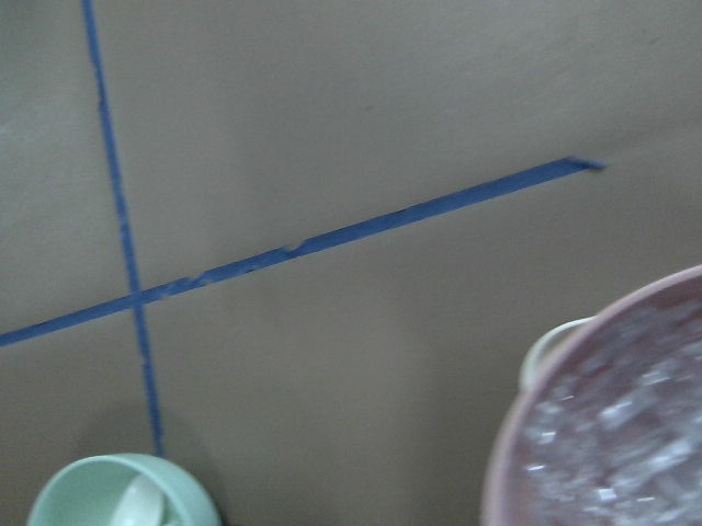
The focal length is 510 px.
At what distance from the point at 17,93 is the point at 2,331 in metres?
0.21

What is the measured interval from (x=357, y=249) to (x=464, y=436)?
131 mm

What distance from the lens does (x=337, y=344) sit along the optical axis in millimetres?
328

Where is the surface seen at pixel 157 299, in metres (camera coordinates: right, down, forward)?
(-0.144, 0.028, 0.375)

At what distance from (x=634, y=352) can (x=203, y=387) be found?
27.1 centimetres

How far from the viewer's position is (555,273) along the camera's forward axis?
11.37 inches

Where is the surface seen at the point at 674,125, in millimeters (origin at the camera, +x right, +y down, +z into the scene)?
(174, -74, 274)

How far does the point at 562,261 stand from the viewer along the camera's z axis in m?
0.29

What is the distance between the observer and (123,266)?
38.8cm

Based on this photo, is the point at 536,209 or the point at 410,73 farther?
the point at 410,73

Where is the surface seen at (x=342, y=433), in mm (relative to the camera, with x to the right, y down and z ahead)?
(-6, 110, 324)

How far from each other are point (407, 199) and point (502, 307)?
0.287 ft

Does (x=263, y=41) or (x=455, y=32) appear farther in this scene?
(x=263, y=41)

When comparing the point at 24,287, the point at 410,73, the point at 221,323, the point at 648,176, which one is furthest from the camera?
the point at 24,287

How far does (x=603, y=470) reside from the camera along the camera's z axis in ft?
0.73

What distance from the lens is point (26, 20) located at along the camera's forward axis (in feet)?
1.45

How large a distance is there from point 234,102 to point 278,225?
3.83 inches

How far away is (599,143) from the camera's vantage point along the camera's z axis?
28.5 cm

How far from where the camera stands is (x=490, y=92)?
0.31 meters

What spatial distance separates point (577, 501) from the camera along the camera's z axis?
226mm

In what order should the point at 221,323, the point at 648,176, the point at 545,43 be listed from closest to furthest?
the point at 648,176
the point at 545,43
the point at 221,323

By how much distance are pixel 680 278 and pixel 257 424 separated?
265mm
